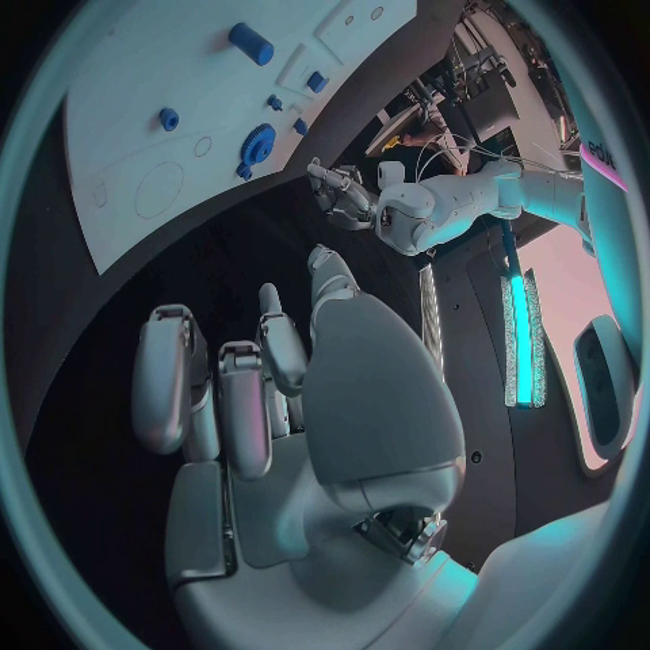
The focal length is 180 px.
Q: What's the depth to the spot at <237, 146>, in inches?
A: 7.6 in
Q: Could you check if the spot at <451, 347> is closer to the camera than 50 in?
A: no
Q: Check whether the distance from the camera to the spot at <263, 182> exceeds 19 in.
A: no
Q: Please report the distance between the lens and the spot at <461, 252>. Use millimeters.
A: 2093 mm
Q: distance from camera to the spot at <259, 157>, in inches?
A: 9.0 in
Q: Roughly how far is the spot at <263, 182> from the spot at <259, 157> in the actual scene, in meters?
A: 0.163 m
